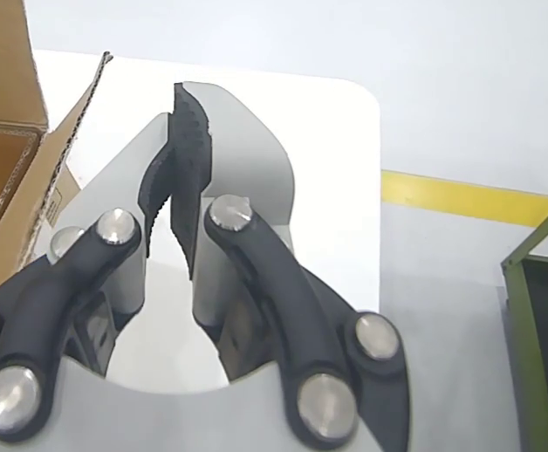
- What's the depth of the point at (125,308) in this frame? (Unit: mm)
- I'd estimate 94 mm.
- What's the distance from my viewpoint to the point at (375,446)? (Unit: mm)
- Looks like 68 mm.
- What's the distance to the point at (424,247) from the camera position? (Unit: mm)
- 1183 mm, roughly.
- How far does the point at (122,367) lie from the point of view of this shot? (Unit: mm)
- Roughly 373 mm.
